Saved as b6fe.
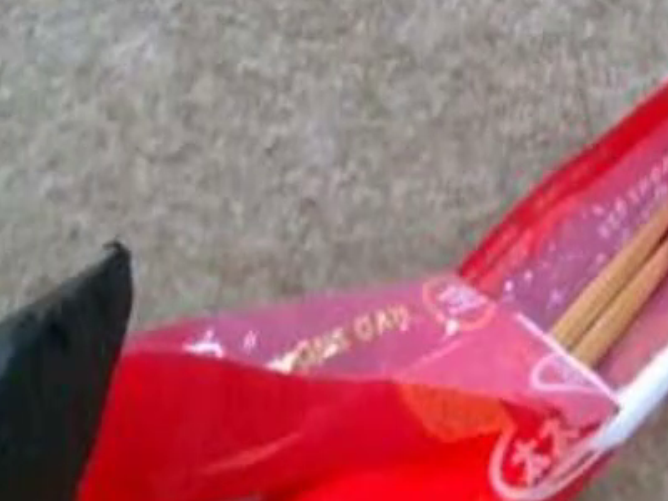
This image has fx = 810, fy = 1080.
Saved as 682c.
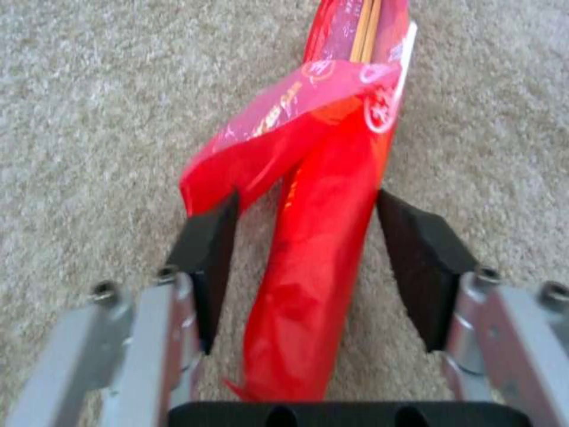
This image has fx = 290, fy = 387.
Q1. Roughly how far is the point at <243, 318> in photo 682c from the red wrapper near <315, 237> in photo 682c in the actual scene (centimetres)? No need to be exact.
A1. 5

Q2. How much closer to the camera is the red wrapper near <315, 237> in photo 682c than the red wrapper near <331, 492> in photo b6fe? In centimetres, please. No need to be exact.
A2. 4

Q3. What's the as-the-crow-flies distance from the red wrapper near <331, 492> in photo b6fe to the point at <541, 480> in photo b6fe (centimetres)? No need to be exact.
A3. 4

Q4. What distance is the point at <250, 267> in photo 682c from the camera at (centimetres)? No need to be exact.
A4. 14

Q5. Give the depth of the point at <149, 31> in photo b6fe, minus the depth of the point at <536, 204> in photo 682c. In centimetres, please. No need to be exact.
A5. 11

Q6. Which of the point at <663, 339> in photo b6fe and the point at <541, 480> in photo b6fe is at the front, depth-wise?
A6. point at <541, 480> in photo b6fe

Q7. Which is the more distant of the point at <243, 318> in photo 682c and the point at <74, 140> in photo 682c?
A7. point at <74, 140> in photo 682c

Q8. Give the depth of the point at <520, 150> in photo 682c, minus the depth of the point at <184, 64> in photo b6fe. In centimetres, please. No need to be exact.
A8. -10

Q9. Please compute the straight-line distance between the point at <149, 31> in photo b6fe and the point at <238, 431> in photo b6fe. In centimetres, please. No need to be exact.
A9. 14

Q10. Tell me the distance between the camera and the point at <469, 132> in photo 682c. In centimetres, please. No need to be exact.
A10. 16

